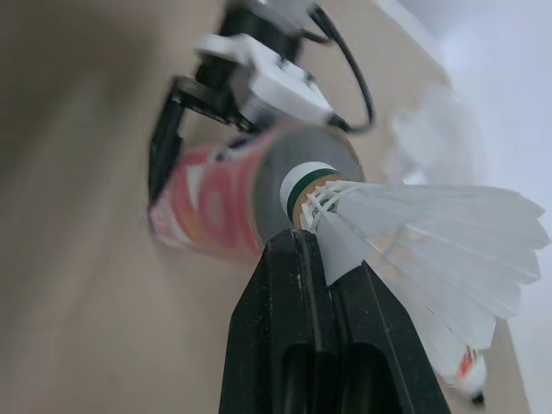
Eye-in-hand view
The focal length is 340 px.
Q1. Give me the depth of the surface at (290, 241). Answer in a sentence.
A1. Measured from the camera, the surface at (290, 241) is 7.6 cm away.

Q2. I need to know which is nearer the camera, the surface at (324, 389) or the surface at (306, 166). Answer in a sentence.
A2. The surface at (324, 389) and the surface at (306, 166) differ in depth, and the closer of them is the surface at (324, 389).

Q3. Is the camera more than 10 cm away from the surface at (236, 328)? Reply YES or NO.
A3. NO

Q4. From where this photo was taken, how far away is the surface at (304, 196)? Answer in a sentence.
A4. The camera's distance to the surface at (304, 196) comes out to 11.0 cm.

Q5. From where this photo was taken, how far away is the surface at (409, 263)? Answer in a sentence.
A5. The surface at (409, 263) sits 9.4 cm from the camera.

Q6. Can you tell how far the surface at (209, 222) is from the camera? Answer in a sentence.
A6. Seen from the camera, the surface at (209, 222) lies at a depth of 16.8 cm.

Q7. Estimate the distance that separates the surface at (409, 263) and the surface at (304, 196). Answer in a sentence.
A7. The distance from the surface at (409, 263) to the surface at (304, 196) is 3.8 cm.

